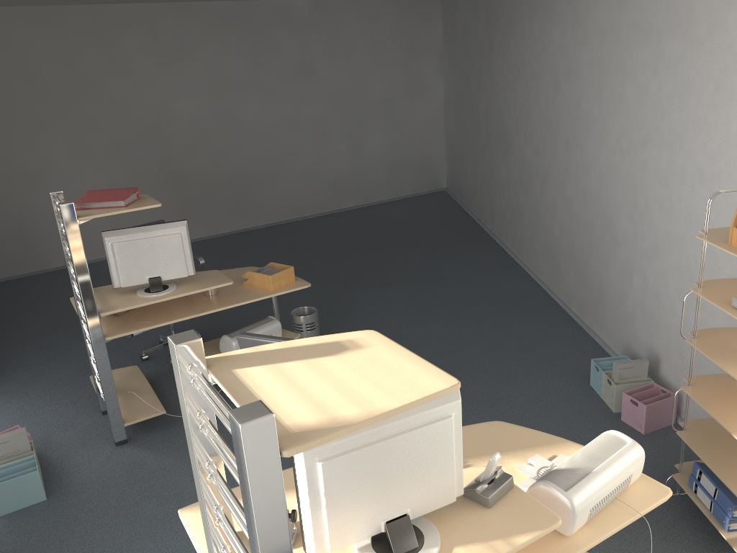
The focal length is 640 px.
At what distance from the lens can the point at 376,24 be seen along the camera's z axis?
930 cm

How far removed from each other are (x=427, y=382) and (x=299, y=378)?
1.06ft

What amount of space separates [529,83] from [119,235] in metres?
4.04

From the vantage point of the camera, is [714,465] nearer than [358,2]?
Yes

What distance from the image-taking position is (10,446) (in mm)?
3677

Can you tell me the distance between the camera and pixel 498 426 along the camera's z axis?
2.65 m

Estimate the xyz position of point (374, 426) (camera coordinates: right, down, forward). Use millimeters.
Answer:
(17, 405, 1724)

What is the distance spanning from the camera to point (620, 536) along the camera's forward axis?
3010mm

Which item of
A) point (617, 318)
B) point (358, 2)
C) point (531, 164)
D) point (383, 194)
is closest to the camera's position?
point (617, 318)

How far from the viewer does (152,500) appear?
3.51 m

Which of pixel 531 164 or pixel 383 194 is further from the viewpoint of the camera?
pixel 383 194

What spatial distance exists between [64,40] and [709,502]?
764 cm

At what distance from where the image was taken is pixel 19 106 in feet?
23.7

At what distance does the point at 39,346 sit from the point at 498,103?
528 centimetres

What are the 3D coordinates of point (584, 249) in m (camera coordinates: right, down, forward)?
(1.73, -0.22, 5.09)

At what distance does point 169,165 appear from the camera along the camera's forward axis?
825 centimetres

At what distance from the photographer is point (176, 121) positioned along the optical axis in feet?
26.8

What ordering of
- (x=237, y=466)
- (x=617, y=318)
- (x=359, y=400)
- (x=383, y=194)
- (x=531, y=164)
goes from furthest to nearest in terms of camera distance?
1. (x=383, y=194)
2. (x=531, y=164)
3. (x=617, y=318)
4. (x=359, y=400)
5. (x=237, y=466)

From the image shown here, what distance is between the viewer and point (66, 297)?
6830 mm

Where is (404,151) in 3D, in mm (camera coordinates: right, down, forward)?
(563, -1974, 10090)

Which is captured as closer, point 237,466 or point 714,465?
point 237,466

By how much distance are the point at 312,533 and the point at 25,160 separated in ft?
23.4

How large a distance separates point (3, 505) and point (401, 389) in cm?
301
